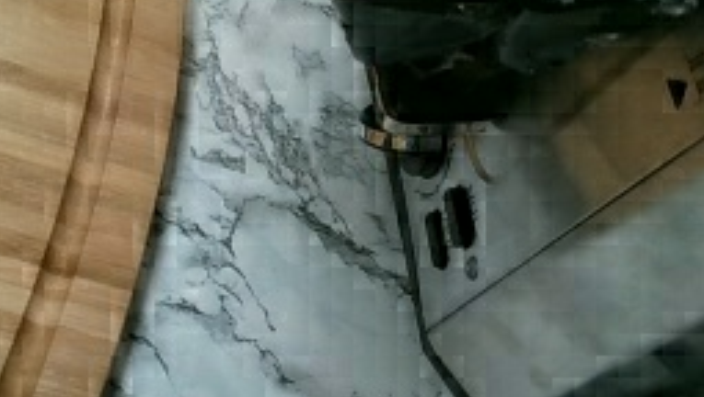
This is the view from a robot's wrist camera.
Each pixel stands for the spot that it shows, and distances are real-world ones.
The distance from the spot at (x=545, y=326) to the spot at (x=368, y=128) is 7 cm.
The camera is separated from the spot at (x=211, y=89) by 29 cm.
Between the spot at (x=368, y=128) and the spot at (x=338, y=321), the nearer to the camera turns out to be the spot at (x=368, y=128).
